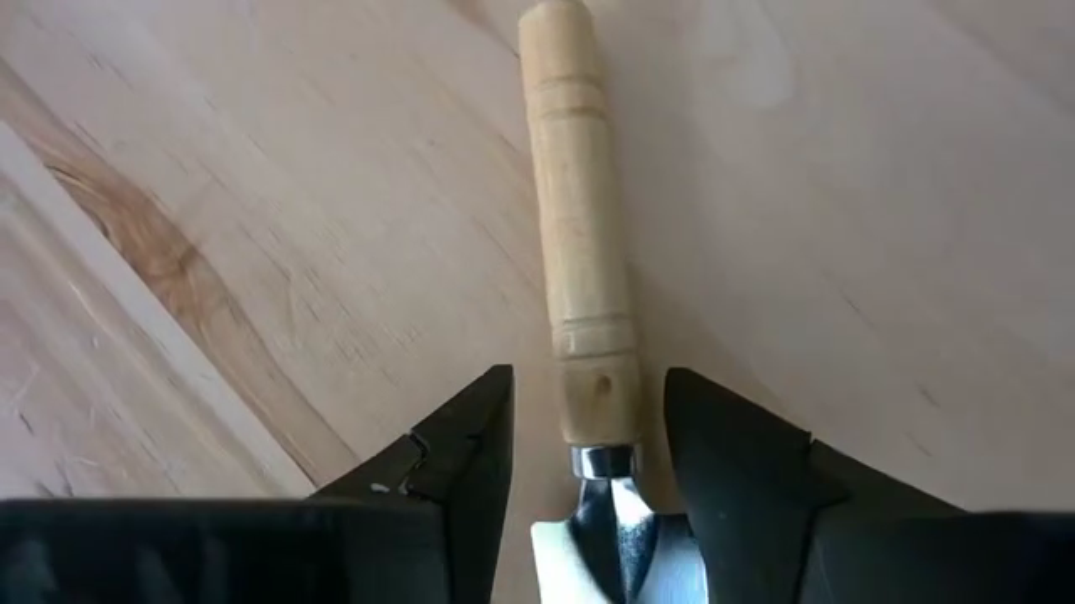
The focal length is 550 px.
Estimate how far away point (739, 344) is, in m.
0.123
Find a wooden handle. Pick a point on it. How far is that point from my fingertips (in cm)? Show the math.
Where the fingertips would meet: at (591, 401), depth ≈ 11.0 cm
Wooden handle: at (595, 349), depth ≈ 11.1 cm
Ahead = object depth − fingertip depth = 11.1 − 11.0 = 0.1 cm
Right of the fingertips ≈ 0.1 cm
Down from the fingertips ≈ -1.0 cm
Straight-line distance = √(ahead² + right² + down²) = √(0.1² + 0.1² + (-1.0)²) = 1.0 cm
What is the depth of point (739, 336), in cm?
12.4
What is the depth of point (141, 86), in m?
0.144
